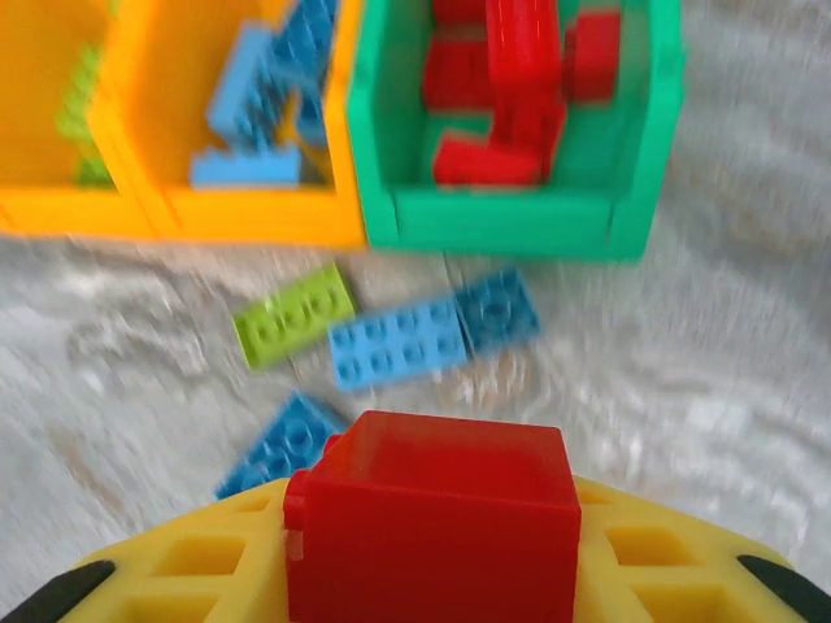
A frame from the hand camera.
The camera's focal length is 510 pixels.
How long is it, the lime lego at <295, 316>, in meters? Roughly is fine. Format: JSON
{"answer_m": 0.07}
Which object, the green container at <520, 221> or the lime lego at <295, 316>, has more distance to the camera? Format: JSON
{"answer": "lime lego"}
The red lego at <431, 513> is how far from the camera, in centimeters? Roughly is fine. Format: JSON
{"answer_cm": 6}
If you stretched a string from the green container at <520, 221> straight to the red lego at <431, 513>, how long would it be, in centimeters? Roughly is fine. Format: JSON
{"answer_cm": 17}
